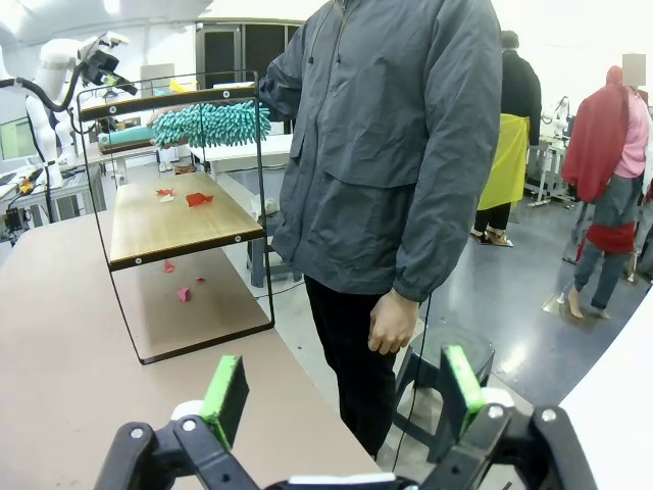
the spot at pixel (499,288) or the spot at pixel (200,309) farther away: the spot at pixel (499,288)
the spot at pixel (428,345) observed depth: 1.20 m
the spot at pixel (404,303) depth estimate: 0.59 m
